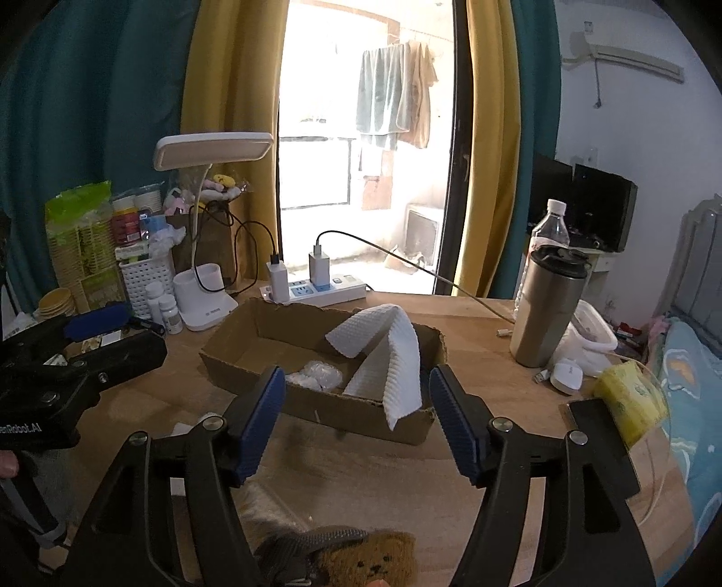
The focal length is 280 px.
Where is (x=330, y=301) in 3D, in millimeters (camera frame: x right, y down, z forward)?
(-47, 12, 491)

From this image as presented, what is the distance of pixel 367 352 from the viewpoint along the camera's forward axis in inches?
13.70

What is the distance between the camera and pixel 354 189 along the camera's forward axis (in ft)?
6.749

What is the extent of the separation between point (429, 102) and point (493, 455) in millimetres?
1738

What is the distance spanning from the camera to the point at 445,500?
0.630ft

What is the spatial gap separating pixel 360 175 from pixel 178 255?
1.754 metres

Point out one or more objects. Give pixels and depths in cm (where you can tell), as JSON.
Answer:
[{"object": "white towel", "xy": [384, 357]}, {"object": "counter", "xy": [474, 343], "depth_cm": 39.6}, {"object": "cardboard box", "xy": [316, 407], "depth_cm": 24.7}]

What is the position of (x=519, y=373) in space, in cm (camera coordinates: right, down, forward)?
(22.8, 11.0, 33.3)

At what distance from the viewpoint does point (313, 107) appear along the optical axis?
155.7 centimetres

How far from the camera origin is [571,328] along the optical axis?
34.3 centimetres

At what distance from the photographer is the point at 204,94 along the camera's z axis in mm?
409

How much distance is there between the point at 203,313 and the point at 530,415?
1.677ft

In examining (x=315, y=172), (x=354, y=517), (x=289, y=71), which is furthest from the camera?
(x=315, y=172)

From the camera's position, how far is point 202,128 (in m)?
0.451

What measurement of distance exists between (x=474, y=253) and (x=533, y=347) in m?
0.697

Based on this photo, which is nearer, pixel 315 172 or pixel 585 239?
pixel 585 239

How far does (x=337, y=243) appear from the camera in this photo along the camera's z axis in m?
2.224

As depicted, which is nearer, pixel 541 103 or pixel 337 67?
pixel 541 103
